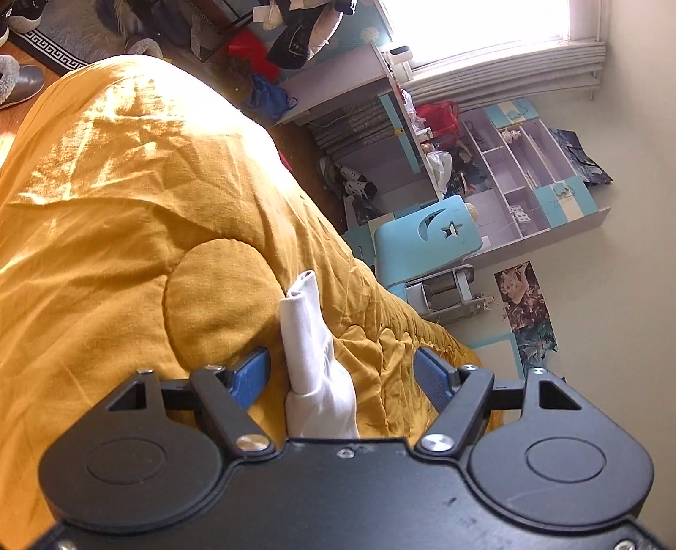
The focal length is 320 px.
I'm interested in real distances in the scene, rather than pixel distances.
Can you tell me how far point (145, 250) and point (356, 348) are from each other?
0.272 m

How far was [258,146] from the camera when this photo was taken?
8.08 inches

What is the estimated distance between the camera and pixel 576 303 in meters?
1.667

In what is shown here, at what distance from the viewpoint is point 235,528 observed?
0.036 meters

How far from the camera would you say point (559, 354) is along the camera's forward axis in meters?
1.635

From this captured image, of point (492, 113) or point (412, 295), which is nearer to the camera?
point (412, 295)

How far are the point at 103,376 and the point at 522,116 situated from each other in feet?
8.570

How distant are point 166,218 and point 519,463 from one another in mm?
153

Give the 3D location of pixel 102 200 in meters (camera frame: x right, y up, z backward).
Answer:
(-0.112, 0.034, -0.110)

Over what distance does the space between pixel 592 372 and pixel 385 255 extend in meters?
1.606

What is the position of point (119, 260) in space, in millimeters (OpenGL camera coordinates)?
(-94, 6, -107)

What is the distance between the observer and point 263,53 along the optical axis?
56.82 inches

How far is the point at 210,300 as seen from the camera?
0.129 m

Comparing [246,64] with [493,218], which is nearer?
[246,64]

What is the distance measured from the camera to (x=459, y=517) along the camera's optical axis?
0.125ft

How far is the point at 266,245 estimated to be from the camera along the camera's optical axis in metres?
0.170

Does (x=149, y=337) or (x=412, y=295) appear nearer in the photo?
(x=149, y=337)

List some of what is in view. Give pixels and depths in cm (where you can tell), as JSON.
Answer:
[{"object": "blue chair", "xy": [426, 241], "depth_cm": 114.0}, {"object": "rug", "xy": [46, 46]}]
